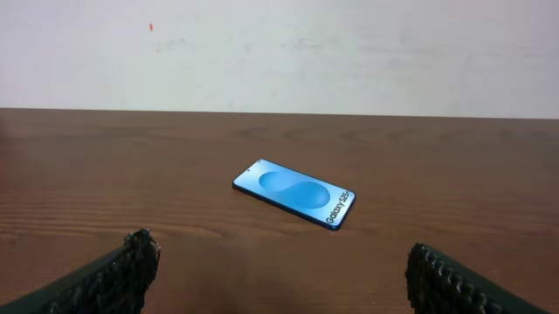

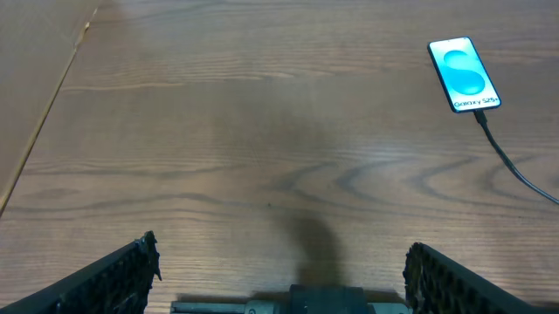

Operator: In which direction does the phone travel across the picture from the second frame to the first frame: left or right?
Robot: left
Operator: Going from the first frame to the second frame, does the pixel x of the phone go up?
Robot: yes
